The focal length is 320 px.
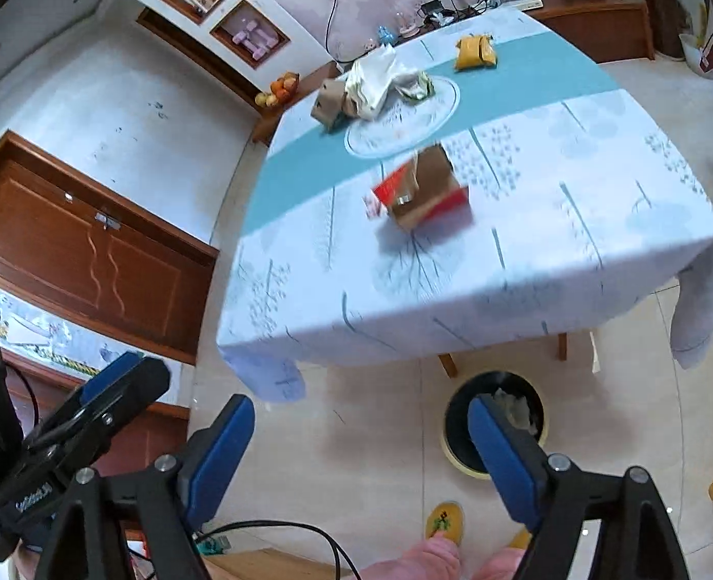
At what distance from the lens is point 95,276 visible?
5.066 ft

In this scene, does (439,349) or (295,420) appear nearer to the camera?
(439,349)

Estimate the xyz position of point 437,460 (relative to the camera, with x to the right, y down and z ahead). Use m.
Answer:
(0.235, 0.489, 0.793)

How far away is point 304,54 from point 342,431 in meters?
1.84

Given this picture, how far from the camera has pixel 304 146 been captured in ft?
1.85

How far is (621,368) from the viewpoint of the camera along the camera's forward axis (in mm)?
581

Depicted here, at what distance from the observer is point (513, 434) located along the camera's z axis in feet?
0.27

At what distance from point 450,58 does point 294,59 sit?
4.560 ft

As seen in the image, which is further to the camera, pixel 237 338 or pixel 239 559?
pixel 239 559

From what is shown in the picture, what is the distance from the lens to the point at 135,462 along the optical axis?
53.95 inches

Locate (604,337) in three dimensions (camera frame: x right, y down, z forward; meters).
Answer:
(0.665, 0.115, 0.643)

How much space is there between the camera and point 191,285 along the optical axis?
2167 millimetres

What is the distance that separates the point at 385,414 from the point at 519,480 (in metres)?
0.96

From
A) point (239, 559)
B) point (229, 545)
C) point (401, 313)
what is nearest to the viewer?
point (401, 313)

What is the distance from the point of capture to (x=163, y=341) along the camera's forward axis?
186.9cm

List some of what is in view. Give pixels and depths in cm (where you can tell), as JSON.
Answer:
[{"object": "yellow snack bag", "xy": [476, 52], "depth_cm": 35.4}, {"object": "brown door", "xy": [78, 251]}, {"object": "black trash bin", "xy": [501, 395]}, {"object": "table", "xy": [591, 266], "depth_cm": 20.0}]

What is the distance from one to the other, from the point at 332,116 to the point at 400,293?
0.37 metres

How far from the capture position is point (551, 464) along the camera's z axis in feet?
0.22
